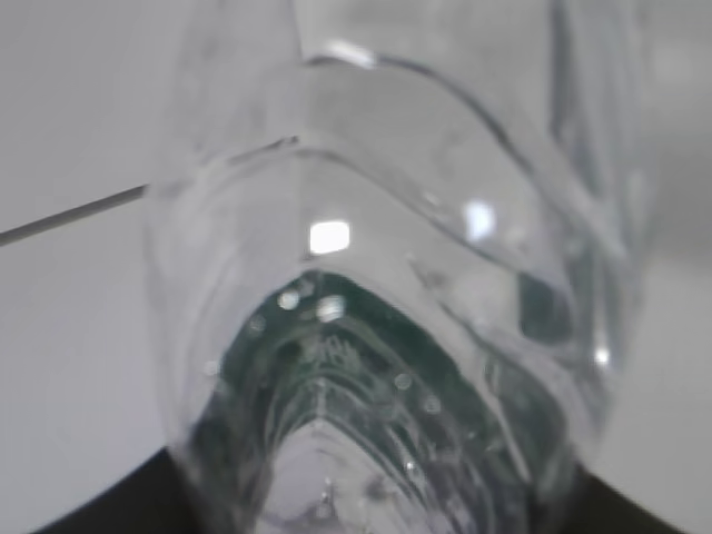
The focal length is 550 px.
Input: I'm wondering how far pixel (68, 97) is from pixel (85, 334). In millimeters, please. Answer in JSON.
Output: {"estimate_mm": 152}
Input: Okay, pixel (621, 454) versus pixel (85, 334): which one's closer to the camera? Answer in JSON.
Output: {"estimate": "pixel (621, 454)"}
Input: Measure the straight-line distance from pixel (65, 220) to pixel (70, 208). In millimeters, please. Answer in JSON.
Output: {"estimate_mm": 9}
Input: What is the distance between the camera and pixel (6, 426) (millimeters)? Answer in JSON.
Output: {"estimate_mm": 353}
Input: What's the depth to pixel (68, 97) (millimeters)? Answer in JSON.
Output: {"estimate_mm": 325}
